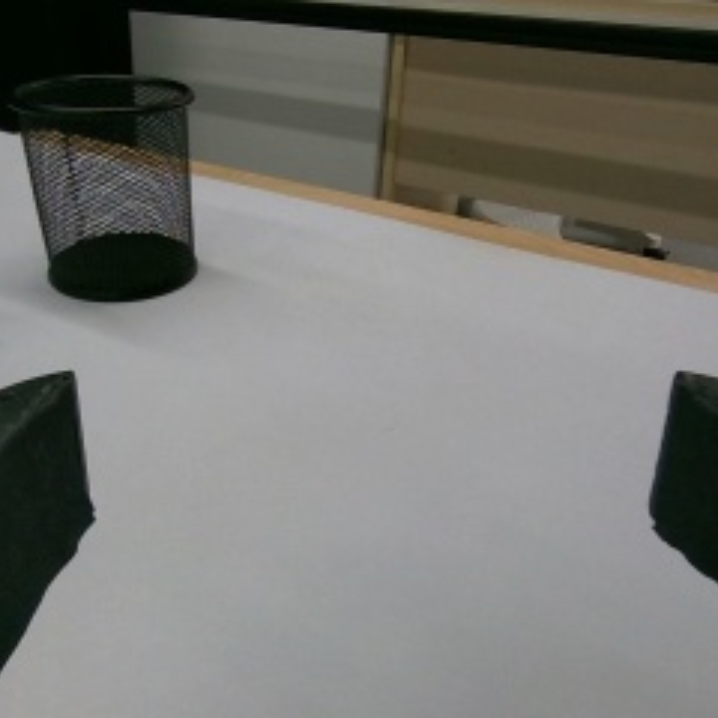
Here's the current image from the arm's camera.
Input: What width must the gripper clear to close on the cup at x=103, y=121?
Output: 0.077 metres.
Input: Quick one: depth of the cup at x=103, y=121?
Output: 0.295 metres.
